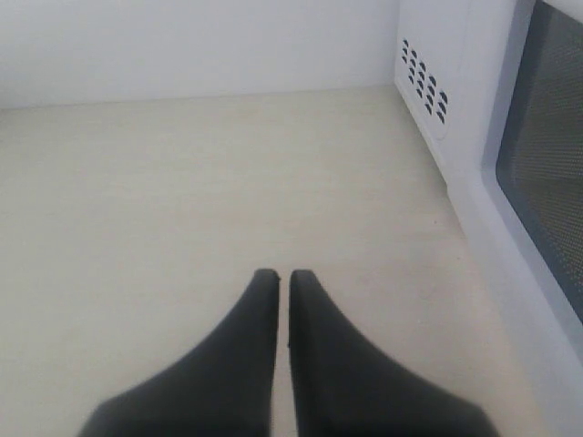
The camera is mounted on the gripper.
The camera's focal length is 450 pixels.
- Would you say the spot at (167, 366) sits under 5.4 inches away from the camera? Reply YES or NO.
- NO
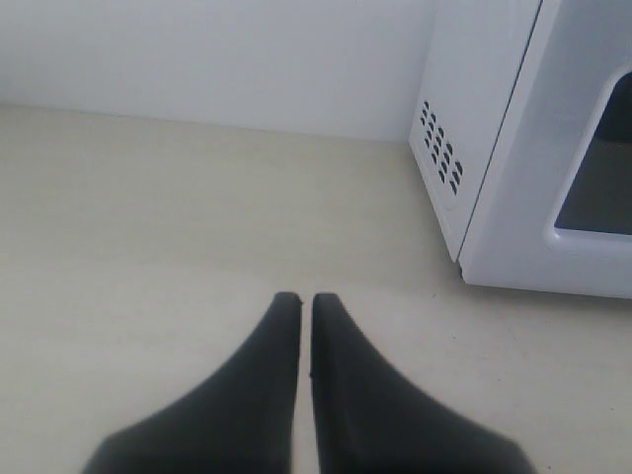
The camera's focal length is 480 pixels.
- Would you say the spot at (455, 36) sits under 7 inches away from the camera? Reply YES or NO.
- NO
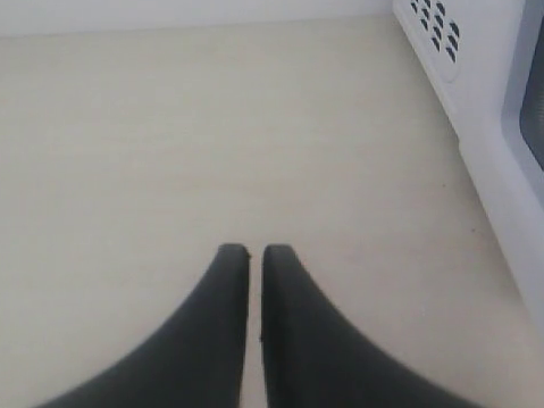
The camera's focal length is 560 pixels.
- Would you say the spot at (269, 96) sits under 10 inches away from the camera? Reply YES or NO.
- NO
